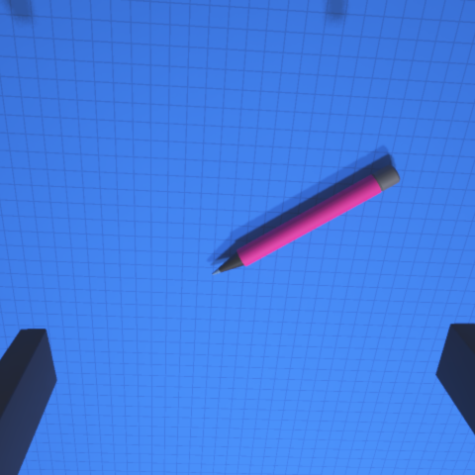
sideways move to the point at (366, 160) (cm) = right: 6.7
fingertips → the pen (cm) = 11.6
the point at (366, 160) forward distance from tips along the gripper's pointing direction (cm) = 11.8
